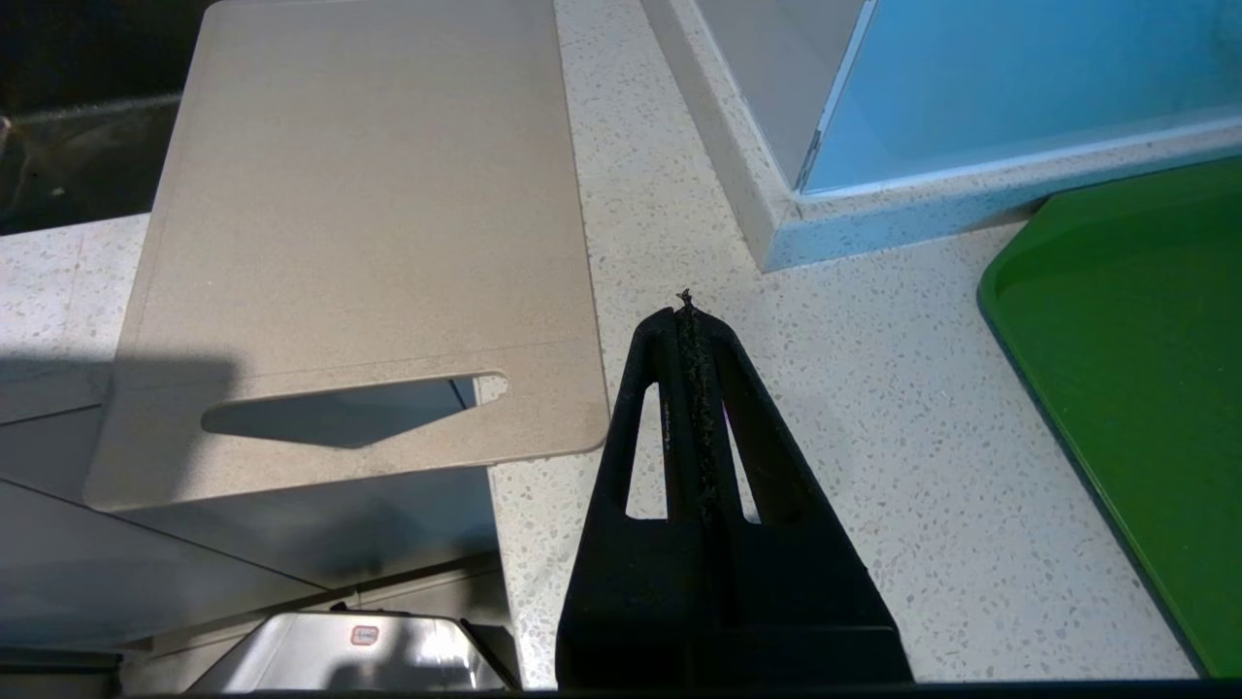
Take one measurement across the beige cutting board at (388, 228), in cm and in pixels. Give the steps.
True size ≈ 25.9 cm
Edge pixels: (141, 260), (578, 205)
Size in pixels = √((578 − 141)² + (260 − 205)²) = 440 px
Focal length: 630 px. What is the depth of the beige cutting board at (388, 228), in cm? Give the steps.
Depth = focal length × true size ÷ size in pixels = 630 × 25.9 ÷ 440 = 37.1 cm
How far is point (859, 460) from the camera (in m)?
0.315
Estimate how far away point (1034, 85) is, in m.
0.307
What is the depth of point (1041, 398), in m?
0.325
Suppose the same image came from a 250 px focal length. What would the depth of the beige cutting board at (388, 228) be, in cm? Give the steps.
Depth = focal length × true size ÷ size in pixels = 250 × 25.9 ÷ 440 = 14.7 cm
